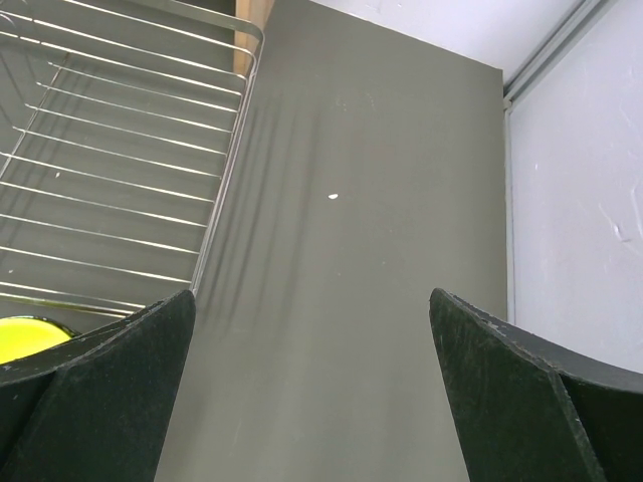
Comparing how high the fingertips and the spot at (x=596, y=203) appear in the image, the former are lower.
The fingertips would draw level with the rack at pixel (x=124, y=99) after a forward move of 33.7 centimeters.
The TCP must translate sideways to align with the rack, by 22.3 centimeters left.
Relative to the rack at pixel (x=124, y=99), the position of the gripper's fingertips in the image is lower.
